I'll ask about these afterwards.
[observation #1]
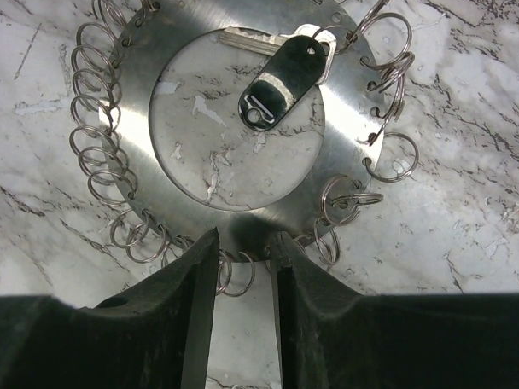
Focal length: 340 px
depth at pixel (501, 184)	6.0 in.
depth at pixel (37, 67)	6.8 in.
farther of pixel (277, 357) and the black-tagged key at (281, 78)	Pixel (277, 357).
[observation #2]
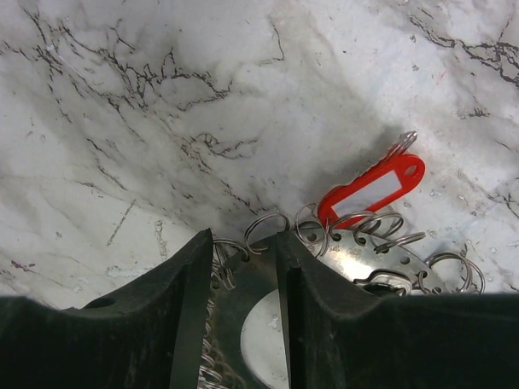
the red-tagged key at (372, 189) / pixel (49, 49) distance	6.2 in.
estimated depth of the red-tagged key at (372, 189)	5.9 in.
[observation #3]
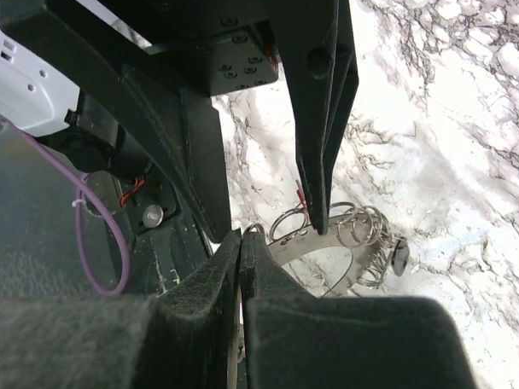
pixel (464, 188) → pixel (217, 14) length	11.4 in.
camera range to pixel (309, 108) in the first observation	6.3 in.
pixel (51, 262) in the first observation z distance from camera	7.5 in.
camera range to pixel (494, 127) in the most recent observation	12.4 in.
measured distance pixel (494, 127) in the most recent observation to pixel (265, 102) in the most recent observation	9.6 in.
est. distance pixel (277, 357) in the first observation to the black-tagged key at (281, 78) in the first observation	5.6 in.
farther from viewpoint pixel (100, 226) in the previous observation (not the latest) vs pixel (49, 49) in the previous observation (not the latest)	Pixel (100, 226) in the previous observation (not the latest).
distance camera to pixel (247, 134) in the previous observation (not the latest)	5.9 in.
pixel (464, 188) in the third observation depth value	12.2 in.
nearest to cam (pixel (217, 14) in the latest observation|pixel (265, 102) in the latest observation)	Pixel (217, 14) in the latest observation.
